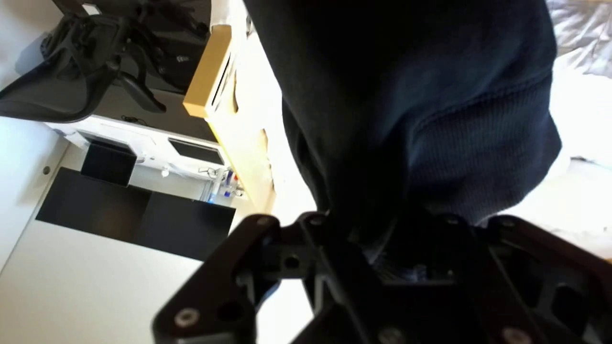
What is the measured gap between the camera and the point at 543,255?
0.109 meters

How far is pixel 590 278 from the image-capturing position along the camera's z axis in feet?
0.327

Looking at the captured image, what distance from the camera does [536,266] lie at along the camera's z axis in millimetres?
110

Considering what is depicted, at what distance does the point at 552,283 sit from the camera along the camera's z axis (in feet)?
0.350

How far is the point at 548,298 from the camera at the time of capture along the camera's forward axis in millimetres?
109
